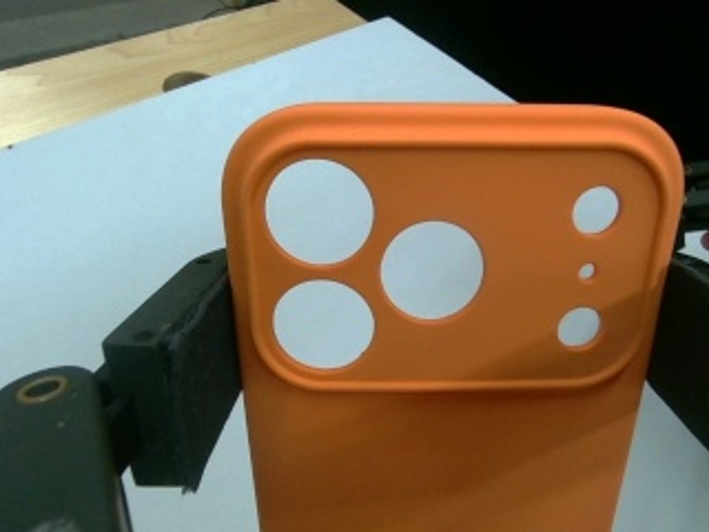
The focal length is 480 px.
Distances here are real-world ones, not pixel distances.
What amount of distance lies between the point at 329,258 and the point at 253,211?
24.6 cm

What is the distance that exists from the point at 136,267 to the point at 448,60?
1.285 ft

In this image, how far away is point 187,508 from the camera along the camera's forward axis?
219mm

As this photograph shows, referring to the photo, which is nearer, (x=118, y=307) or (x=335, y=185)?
(x=118, y=307)

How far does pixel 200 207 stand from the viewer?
0.323 metres

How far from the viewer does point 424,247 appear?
0.343m

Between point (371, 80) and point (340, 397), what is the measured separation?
0.425 meters

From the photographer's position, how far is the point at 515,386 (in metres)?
0.077

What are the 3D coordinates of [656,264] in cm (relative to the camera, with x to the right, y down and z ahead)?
(4.8, 0.0, 7.2)

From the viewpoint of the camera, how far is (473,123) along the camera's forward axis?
2.65 inches

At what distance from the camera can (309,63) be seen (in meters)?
0.451

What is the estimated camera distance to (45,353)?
0.248 meters

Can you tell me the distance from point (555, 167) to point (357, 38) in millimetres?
485

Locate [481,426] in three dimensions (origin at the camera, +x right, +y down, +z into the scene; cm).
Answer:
(2.2, 2.7, 8.1)

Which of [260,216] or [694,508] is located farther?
[694,508]

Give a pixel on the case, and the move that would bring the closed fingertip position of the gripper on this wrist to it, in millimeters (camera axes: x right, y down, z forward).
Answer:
[442,333], offset (-4, 9, -35)

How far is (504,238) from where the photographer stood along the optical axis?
0.235 feet

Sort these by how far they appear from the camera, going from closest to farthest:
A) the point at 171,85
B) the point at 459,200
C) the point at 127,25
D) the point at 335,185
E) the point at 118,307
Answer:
1. the point at 459,200
2. the point at 118,307
3. the point at 335,185
4. the point at 171,85
5. the point at 127,25
